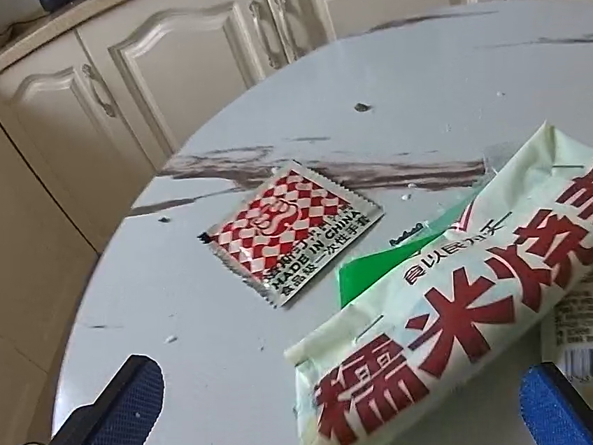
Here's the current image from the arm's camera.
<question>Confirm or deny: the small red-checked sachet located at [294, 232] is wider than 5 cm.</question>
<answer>Yes.</answer>
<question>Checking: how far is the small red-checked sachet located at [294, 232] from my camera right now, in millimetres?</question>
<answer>~199 mm.</answer>
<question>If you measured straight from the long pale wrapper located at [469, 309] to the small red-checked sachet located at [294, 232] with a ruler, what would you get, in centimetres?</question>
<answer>~9.9 cm.</answer>
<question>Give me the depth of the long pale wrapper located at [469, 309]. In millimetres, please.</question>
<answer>~121 mm.</answer>
